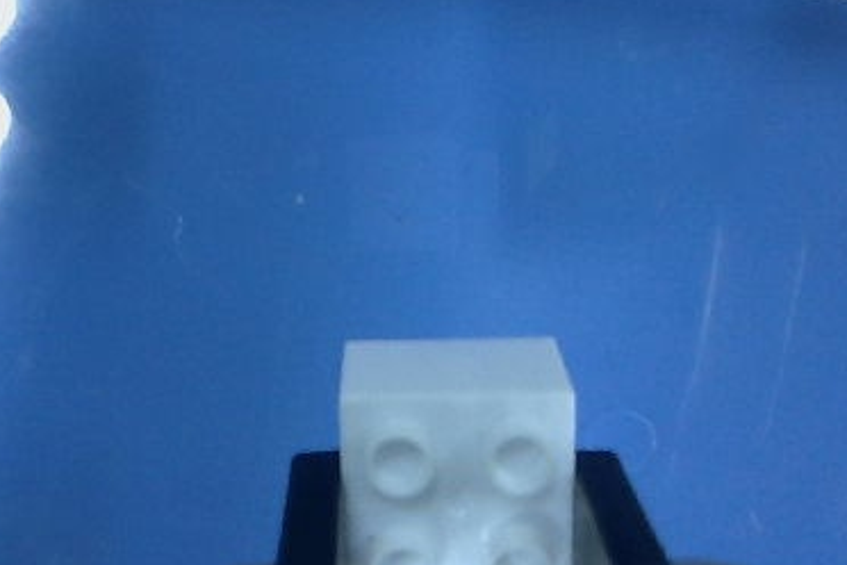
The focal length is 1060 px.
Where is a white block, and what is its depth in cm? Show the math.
Location: (458, 429)
Opposite edges: (342, 472), (572, 472)
Apparent span = 572 − 342 = 230 px
True span ≈ 3.1 cm
Depth = focal length × true span ÷ apparent span = 1060 × 3.1 ÷ 230 = 14.3 cm
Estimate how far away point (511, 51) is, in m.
0.225
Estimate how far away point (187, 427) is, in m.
0.239
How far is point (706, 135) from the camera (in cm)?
22.9
